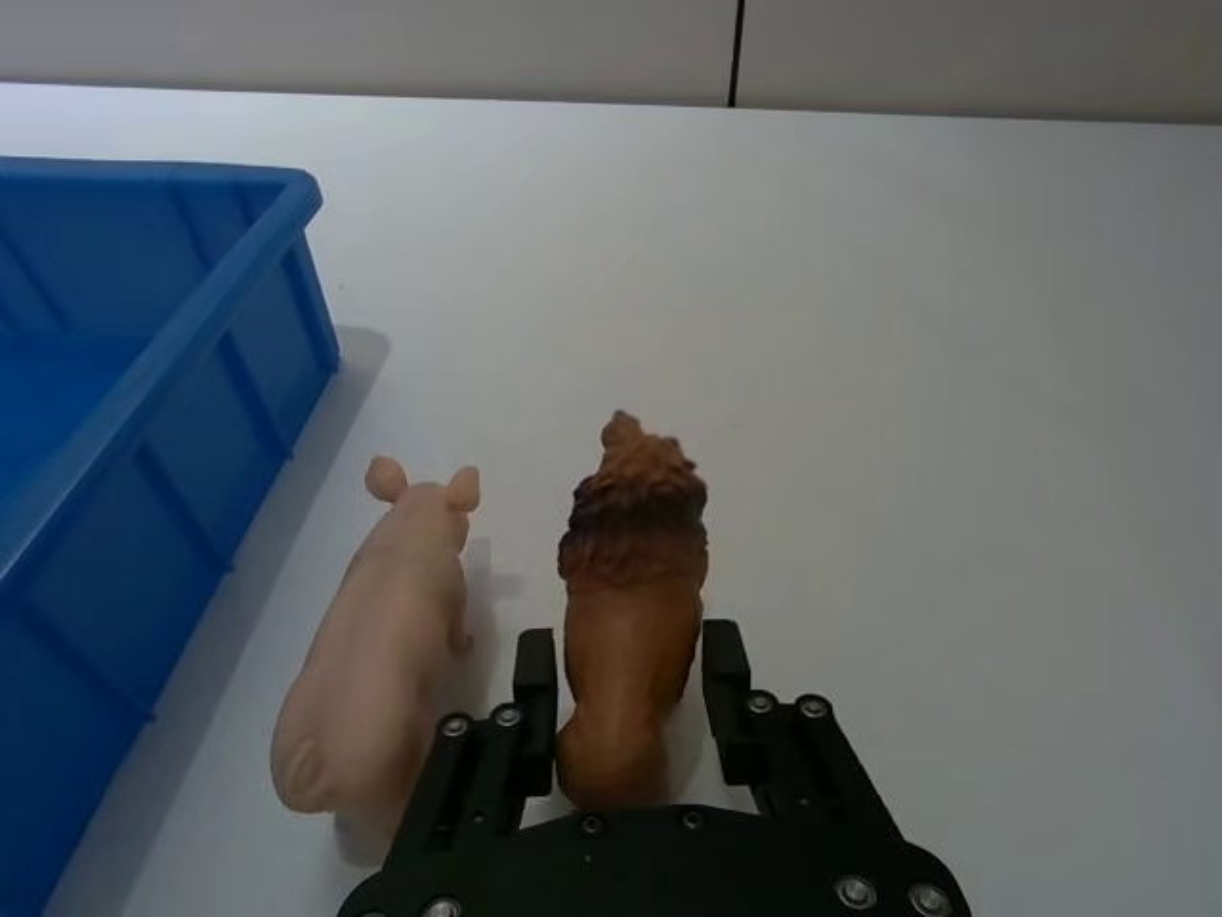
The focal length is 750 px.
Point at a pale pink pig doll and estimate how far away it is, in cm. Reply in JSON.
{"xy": [358, 717], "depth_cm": 14.5}
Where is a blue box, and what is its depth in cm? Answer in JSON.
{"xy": [172, 352], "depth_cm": 19.0}
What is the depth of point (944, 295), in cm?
32.9
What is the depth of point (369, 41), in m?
0.465
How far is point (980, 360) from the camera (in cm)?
29.9
